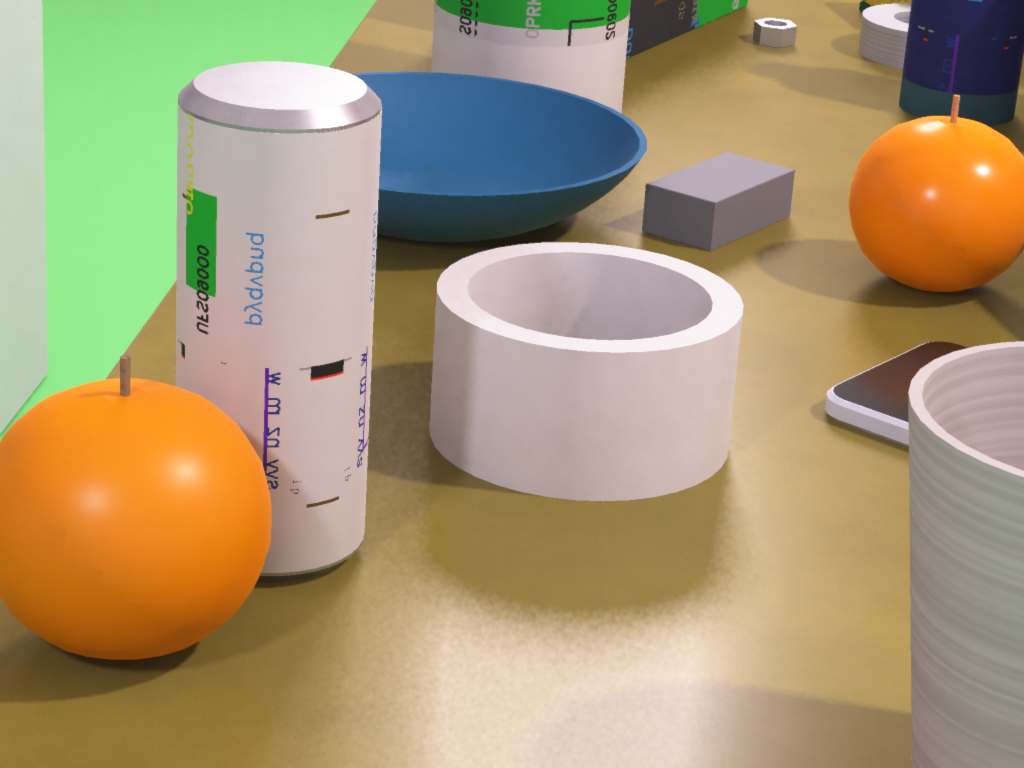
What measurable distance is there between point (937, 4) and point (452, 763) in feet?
2.038

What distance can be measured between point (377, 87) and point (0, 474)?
1.476 ft

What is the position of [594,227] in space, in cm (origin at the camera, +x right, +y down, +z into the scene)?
(3.3, -6.2, 94.6)

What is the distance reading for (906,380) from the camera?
2.612 ft

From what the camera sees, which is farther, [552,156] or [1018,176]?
[552,156]

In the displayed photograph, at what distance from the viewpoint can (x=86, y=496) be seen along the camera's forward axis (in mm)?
574

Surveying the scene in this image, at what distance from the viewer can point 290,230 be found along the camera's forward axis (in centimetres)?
61.2

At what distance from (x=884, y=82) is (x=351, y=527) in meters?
0.593

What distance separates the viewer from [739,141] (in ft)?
3.500

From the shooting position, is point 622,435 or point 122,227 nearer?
point 622,435

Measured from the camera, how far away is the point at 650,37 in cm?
120.2

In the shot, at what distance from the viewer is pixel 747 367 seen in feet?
2.691

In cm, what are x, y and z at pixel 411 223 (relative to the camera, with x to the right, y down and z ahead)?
(-3.7, -5.9, 88.4)

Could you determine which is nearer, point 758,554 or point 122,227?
point 758,554

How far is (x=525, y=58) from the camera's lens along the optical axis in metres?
1.044

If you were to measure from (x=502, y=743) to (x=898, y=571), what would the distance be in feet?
0.505

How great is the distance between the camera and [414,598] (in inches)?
25.65
